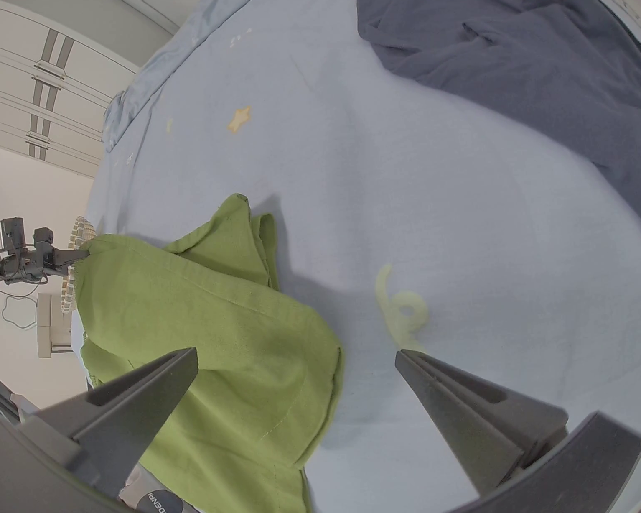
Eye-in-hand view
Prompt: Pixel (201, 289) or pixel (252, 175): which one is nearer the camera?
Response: Pixel (201, 289)

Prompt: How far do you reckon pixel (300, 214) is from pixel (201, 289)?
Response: 0.083 metres

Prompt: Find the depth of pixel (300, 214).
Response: 0.137 metres

